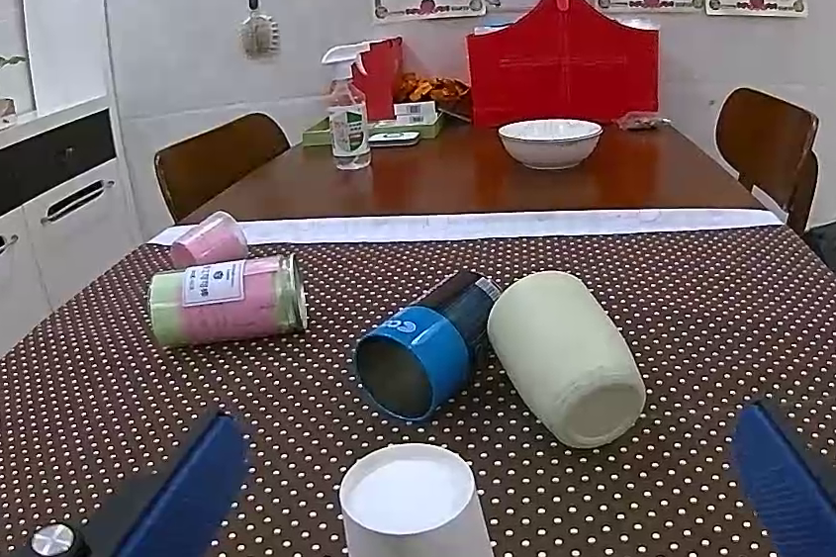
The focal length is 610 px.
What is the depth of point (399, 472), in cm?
23.0
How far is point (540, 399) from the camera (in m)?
0.34
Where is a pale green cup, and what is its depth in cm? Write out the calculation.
Position in the image: (570, 359)
Opposite edges: (516, 392), (616, 328)
Size in the image = sqrt((616 - 516)^2 + (392 - 328)^2) = 119 px
Physical size: about 7.2 cm
Depth = focal length * physical size / size in the image = 610 * 7.2 / 119 = 36.9 cm
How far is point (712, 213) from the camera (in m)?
0.72
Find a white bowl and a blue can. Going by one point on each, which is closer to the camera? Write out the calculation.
White bowl: pixel (548, 142), depth: about 92.2 cm
Blue can: pixel (420, 343), depth: about 37.2 cm
Compare the depths: 37.2 < 92.2
Closer to the camera: blue can
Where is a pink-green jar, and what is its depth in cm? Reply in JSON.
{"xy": [228, 301], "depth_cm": 46.8}
